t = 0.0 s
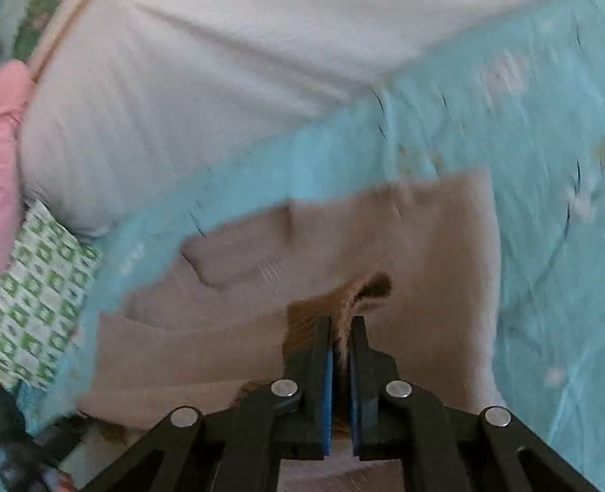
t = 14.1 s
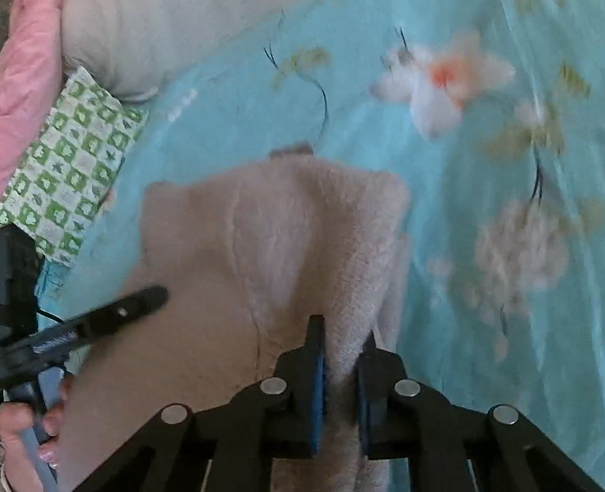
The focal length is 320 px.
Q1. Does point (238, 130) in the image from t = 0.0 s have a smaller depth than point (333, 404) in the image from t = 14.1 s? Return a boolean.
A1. False

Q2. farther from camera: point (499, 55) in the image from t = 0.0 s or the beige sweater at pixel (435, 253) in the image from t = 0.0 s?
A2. point (499, 55) in the image from t = 0.0 s

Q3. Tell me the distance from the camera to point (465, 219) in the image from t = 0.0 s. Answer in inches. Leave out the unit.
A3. 7.1

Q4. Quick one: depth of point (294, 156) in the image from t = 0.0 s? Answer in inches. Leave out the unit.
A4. 14.9

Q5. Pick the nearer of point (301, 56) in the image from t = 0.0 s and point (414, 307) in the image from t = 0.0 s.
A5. point (414, 307) in the image from t = 0.0 s

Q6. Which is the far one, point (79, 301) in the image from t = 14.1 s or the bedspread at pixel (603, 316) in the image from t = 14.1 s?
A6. point (79, 301) in the image from t = 14.1 s

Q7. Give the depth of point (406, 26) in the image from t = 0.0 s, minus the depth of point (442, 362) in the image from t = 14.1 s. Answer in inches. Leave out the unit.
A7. 7.4

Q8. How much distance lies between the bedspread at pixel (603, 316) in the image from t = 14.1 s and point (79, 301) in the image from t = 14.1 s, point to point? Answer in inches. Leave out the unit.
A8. 22.9

